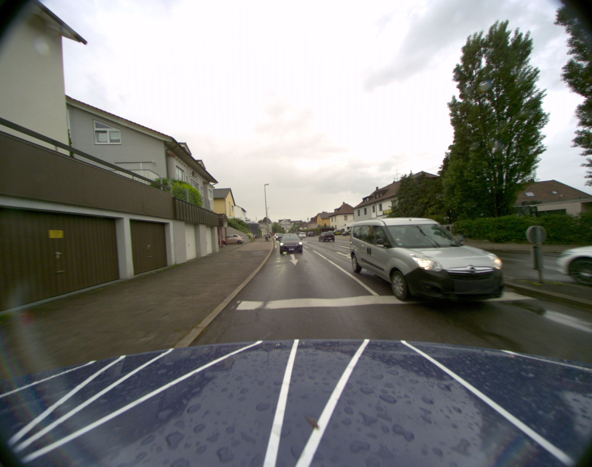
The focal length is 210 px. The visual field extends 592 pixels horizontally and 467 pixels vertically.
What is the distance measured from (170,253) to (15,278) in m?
5.76

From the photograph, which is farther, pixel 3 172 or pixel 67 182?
pixel 67 182

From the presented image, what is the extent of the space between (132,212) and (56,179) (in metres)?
2.55

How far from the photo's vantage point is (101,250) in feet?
21.8

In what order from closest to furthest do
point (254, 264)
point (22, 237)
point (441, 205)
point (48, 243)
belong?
point (22, 237) < point (48, 243) < point (254, 264) < point (441, 205)

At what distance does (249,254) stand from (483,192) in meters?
18.3

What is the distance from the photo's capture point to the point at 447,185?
1739cm

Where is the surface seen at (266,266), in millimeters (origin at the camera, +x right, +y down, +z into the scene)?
(-1537, 1535, 10299)

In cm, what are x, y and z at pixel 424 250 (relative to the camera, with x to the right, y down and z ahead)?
(334, 38, 544)

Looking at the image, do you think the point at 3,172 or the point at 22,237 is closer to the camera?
the point at 3,172

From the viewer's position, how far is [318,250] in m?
18.5

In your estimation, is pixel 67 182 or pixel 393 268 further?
pixel 67 182

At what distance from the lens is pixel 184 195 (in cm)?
1369

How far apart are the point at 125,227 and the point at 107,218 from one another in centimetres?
81

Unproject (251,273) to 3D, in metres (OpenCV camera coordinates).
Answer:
(-1.87, 1.53, 8.49)

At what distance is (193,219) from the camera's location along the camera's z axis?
13014mm

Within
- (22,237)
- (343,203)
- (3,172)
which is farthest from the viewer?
(343,203)

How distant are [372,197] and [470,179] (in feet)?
108

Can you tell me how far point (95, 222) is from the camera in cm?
652

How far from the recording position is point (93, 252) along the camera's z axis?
636cm

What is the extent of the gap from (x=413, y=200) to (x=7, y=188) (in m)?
27.2

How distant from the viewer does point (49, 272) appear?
16.8ft

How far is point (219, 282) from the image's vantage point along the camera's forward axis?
7.10 m
